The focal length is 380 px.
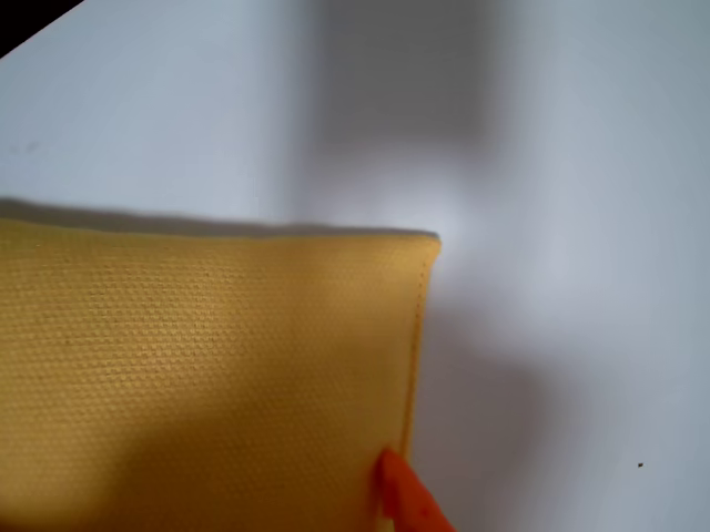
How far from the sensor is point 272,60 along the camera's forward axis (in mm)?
78

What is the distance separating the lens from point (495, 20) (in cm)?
8.2

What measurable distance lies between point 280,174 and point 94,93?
4.0 cm

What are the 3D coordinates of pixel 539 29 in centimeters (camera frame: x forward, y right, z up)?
(8.3, 4.0, 5.3)

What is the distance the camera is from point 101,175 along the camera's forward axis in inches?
3.18

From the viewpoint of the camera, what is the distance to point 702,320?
0.09m

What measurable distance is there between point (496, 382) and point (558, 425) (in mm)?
20

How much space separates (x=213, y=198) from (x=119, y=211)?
0.02 m

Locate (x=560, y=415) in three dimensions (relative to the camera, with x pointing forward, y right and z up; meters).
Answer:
(0.096, 0.052, -0.036)

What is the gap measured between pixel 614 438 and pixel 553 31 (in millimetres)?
98

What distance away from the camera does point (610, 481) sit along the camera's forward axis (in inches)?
3.91

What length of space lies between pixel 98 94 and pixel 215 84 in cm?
2.4

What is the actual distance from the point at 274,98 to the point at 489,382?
0.265ft

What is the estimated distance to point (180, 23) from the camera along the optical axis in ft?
0.25

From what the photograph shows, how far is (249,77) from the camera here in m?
0.08

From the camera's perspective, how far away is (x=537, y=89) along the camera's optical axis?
85mm

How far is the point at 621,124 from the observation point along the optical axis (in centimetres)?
8.7

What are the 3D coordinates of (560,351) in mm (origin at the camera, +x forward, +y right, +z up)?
(94, 50, -19)
